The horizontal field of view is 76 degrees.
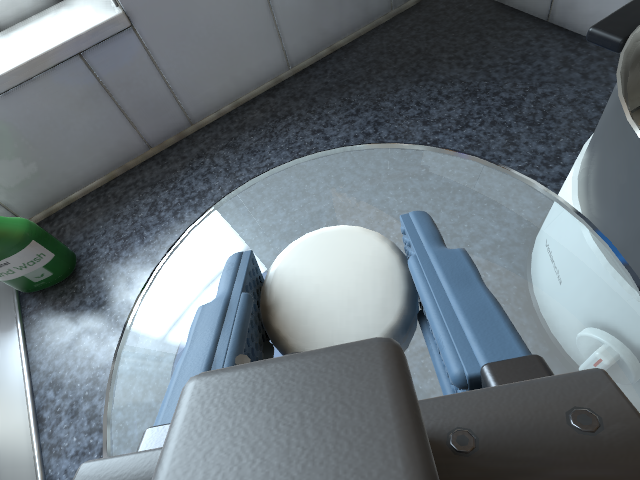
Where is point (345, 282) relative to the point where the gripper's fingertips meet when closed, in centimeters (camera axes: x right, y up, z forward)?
(0.4, -0.6, -1.9)

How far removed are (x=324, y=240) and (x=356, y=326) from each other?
36 mm

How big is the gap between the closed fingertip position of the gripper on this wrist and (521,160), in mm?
383

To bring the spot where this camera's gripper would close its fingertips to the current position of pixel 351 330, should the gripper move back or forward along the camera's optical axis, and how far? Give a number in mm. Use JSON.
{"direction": "back", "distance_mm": 29}

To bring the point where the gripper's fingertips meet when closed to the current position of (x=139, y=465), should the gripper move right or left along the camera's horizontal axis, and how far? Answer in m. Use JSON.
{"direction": "left", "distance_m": 0.037}

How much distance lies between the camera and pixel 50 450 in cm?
38.9

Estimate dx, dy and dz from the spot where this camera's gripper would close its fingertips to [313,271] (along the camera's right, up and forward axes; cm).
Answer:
(-0.7, -0.3, -1.3)

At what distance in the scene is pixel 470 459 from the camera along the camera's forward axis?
0.059m

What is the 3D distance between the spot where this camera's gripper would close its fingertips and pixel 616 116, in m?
0.182

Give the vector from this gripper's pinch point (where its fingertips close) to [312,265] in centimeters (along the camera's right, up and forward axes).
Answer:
(-0.8, -0.1, -1.2)

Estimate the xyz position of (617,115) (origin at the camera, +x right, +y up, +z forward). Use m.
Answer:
(0.158, 0.066, 0.217)

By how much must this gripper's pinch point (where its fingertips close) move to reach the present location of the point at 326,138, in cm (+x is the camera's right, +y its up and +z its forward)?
(0.4, 14.4, 38.7)

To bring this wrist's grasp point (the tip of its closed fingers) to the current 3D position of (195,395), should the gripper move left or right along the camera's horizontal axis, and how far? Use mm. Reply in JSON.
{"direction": "left", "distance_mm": 21}

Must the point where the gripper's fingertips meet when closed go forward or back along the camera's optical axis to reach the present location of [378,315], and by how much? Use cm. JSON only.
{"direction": "back", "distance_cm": 2.8}

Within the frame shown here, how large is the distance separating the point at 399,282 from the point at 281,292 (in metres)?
0.041

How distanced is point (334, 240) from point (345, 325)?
0.033 m

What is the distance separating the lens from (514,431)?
0.061m

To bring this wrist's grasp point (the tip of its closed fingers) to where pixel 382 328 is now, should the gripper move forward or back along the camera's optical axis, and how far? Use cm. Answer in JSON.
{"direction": "back", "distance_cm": 3.0}

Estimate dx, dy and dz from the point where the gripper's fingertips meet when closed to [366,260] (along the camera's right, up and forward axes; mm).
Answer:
(11, 1, -16)

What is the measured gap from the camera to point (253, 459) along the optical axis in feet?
0.144
